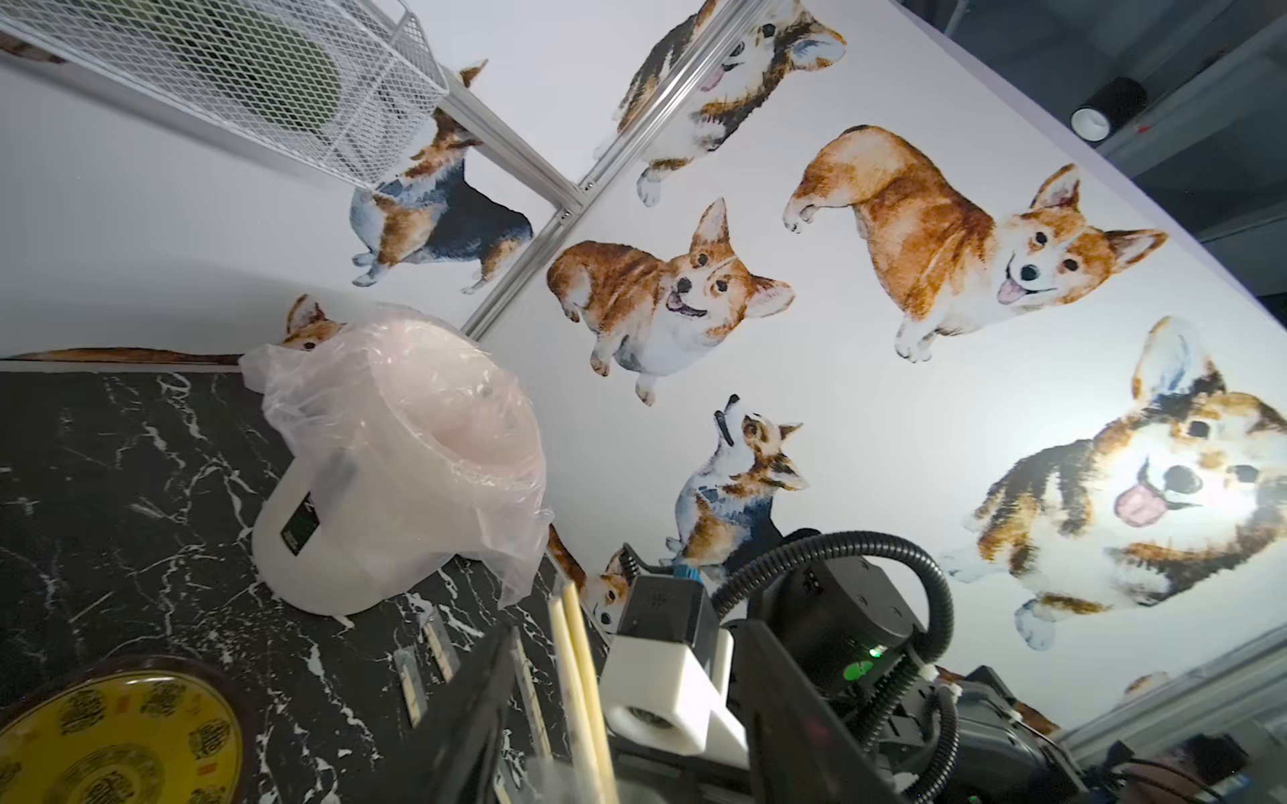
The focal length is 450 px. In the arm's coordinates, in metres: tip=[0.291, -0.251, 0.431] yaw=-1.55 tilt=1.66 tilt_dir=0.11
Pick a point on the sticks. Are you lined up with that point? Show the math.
Sticks: pixel (578, 690)
Where the gripper would land, going straight down: below the picture
Gap right in the picture: about 0.010 m
Gap up in the picture: about 0.012 m
Picture right, in the arm's axes = (cos(yaw), sin(yaw)) = (cos(-1.55), sin(-1.55)) = (0.021, -1.000)
Picture up, in the arm's axes = (-sin(yaw), cos(yaw)) = (1.000, 0.021)
Move = gap right * picture right + gap up * picture up = 0.010 * (0.021, -1.000) + 0.012 * (1.000, 0.021) = (0.012, -0.010) m
Target = tip + move = (0.291, -0.251) + (0.012, -0.010) = (0.303, -0.261) m
Distance to move = sqrt(0.012^2 + (-0.010)^2) = 0.016 m
Lined up (within 0.02 m)? 0.016 < 0.02, so yes
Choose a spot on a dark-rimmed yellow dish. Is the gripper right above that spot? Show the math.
Dark-rimmed yellow dish: pixel (117, 737)
Where the gripper would land, going straight down: below the picture
Gap right in the picture: about -0.083 m
Gap up in the picture: about 0.141 m
Picture right, in the arm's axes = (cos(yaw), sin(yaw)) = (cos(-1.55), sin(-1.55)) = (0.021, -1.000)
Picture up, in the arm's axes = (-sin(yaw), cos(yaw)) = (1.000, 0.021)
Move = gap right * picture right + gap up * picture up = -0.083 * (0.021, -1.000) + 0.141 * (1.000, 0.021) = (0.139, 0.086) m
Target = tip + move = (0.291, -0.251) + (0.139, 0.086) = (0.430, -0.165) m
Distance to move = sqrt(0.139^2 + 0.086^2) = 0.163 m
Lined up (within 0.02 m)? 0.163 >= 0.02, so no
